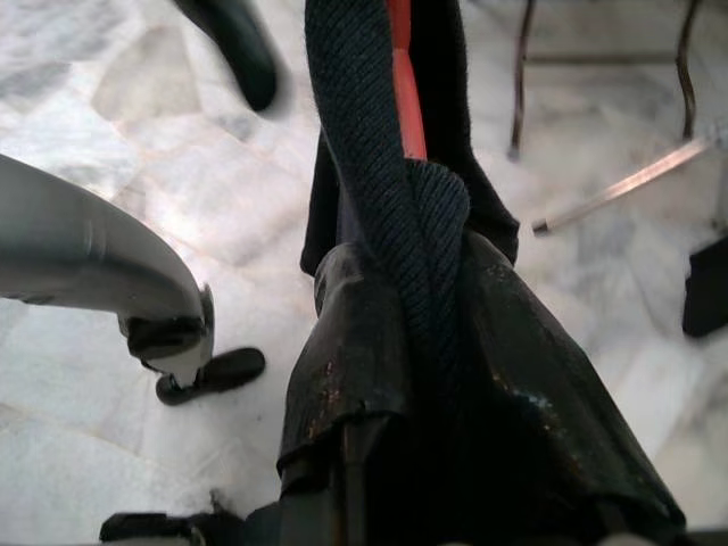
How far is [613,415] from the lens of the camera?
0.061 metres

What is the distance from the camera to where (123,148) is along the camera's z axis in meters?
1.050

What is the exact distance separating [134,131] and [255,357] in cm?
64.0

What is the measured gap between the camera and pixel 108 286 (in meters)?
0.375

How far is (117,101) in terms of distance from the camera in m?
1.110

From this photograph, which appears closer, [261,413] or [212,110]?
[261,413]

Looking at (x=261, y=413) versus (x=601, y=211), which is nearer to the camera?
(x=261, y=413)

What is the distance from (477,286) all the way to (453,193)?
0.054ft

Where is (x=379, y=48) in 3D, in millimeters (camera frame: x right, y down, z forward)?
(2, -33, 70)

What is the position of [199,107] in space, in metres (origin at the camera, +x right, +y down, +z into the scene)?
(-0.414, -0.394, 1.120)

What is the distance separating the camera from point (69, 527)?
728mm

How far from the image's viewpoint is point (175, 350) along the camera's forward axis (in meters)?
0.507

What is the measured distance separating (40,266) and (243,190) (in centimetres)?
73.5

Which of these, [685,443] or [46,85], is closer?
[685,443]

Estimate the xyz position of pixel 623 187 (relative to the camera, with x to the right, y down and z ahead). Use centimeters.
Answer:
(50.6, -15.9, 90.0)

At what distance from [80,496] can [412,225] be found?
36.03 inches

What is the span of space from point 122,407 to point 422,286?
0.898 m

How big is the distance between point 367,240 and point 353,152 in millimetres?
14

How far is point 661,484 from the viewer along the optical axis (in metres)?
0.062

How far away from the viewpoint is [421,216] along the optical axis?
0.232 feet

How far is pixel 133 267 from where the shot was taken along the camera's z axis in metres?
0.389
